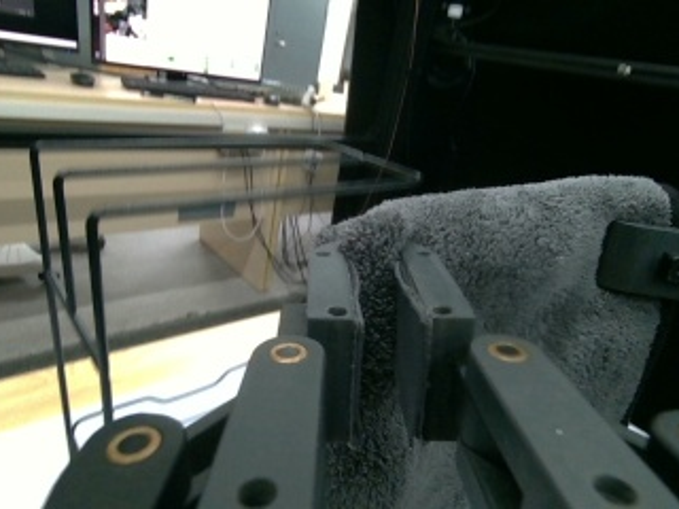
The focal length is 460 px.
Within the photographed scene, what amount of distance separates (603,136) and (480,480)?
1326mm

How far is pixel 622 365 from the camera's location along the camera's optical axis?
0.540 feet

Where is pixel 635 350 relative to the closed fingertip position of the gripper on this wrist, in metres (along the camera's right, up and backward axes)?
(0.099, -0.026, -0.052)

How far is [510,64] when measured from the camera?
1337 millimetres

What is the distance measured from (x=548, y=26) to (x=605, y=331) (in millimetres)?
1319

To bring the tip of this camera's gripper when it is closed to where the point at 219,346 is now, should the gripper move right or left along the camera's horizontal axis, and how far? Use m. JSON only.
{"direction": "left", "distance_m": 0.152}

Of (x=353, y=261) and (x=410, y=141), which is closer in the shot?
(x=353, y=261)

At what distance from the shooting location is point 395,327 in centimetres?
10.0

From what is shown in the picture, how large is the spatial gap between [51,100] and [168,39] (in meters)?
0.590

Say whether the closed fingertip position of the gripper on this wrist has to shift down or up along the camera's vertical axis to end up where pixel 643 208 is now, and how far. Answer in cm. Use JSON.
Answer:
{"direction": "up", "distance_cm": 2.3}

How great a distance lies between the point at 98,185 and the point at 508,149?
1222mm

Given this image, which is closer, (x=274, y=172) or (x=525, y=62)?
(x=525, y=62)

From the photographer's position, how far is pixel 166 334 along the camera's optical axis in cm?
152.9

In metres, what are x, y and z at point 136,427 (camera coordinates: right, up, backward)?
(-0.027, -0.023, -0.059)

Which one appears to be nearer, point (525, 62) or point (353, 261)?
point (353, 261)

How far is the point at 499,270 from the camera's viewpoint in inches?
5.06

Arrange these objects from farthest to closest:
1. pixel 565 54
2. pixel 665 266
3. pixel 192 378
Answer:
pixel 565 54
pixel 192 378
pixel 665 266

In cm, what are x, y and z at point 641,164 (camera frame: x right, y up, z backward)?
(72.3, 21.6, -112.7)

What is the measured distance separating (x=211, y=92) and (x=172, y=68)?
0.184 m

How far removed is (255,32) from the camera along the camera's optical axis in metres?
1.743

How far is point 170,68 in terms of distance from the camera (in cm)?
162.8

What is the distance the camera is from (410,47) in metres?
1.374

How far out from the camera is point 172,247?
83.02 inches

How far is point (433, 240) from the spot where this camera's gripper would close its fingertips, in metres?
0.021

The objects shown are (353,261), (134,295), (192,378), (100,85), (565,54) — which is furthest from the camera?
(134,295)

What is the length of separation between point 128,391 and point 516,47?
1.321 m

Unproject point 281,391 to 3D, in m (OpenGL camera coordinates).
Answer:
(-0.008, -0.019, -0.062)
